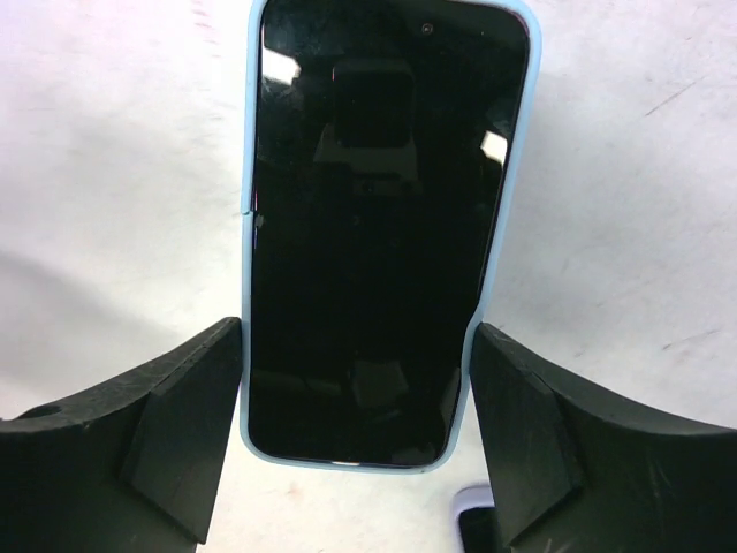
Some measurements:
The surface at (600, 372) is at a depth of 20.2 cm.
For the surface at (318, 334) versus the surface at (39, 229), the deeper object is the surface at (39, 229).
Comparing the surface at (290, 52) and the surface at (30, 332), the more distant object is the surface at (30, 332).
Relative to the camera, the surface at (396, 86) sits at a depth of 11.3 cm.
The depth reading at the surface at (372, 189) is 12.2 cm.
